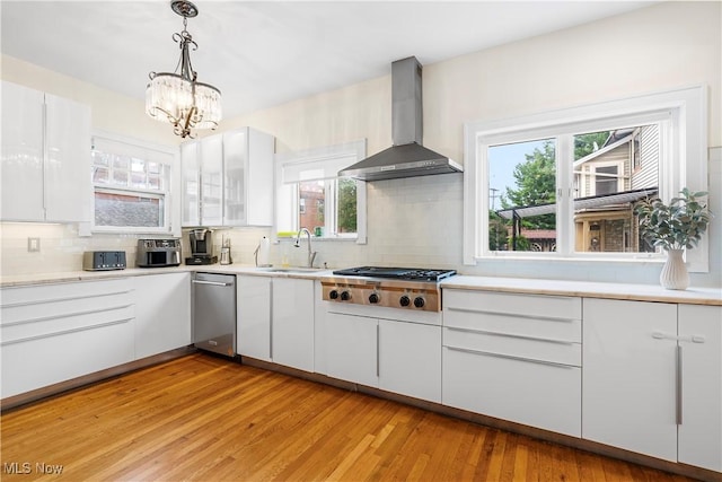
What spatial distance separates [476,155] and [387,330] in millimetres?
1537

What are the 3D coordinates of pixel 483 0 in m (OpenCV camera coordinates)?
(0.77, -1.51, 2.12)

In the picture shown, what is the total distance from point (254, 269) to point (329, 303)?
1.12 m

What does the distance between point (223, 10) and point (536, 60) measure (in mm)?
2211

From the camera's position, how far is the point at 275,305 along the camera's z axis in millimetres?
2965

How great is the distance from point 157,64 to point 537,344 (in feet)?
11.9

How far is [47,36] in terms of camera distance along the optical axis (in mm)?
2518

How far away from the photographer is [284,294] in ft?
9.58

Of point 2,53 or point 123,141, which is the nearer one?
point 2,53

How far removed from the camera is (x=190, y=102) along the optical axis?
202 cm

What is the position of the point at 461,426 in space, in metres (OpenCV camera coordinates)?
(0.65, 1.19, 2.17)

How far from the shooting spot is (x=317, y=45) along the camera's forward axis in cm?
261

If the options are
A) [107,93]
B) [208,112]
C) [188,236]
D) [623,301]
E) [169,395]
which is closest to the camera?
[623,301]

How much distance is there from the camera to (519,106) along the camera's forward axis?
2537mm

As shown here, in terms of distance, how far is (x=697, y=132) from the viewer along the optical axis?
201cm

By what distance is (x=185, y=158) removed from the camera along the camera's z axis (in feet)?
13.3

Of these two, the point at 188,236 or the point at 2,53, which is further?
the point at 188,236

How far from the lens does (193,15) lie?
2.24 m

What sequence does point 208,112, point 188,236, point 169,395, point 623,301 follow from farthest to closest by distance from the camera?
1. point 188,236
2. point 169,395
3. point 208,112
4. point 623,301

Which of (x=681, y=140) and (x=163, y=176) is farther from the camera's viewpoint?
(x=163, y=176)

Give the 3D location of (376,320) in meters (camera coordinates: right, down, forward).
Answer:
(0.11, 0.58, 2.48)

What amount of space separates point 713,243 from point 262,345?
328cm

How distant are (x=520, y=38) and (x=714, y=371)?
237 cm
